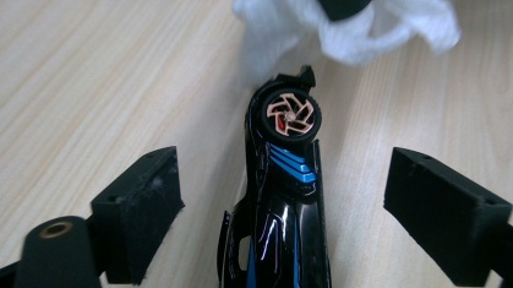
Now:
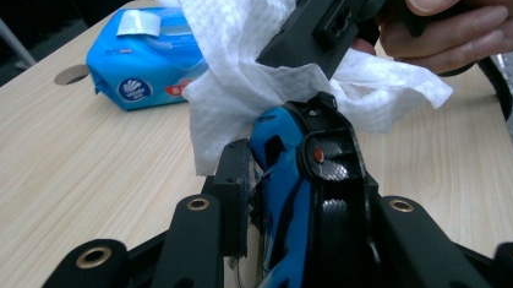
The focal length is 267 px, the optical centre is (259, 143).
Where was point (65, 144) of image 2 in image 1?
[15, 8]
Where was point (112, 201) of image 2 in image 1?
[92, 90]
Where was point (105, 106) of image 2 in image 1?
out of view
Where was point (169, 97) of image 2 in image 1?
out of view
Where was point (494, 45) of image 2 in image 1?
out of view
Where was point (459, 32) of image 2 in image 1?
out of view
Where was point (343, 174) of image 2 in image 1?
moved
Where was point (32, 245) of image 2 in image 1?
out of view
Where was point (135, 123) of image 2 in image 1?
out of view
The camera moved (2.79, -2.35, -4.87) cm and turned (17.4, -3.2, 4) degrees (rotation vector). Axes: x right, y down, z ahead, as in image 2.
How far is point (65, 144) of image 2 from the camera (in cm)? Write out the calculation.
Match in image 1: (15, 8)
Lens distortion: small
Corrected for the turn = (15, 8) rotated by (-17.4, 3.2, -4) degrees = (55, 116)
Shift in y = 116 - 144 = -28 px
Pixels from centre = 116 - 143 = -27 px
Depth = (focal length * move down - pixels from centre * move ahead) / shift = (267 * (-2.35) - (-27) * (-4.87)) / (-28) = (-627.45 - 131.49) / (-28) = -758.94 / (-28) = 27.1 cm
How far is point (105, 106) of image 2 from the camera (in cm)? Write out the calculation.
Match in image 1: out of view, so can't triangulate
Estimated depth ≈ 31.6 cm
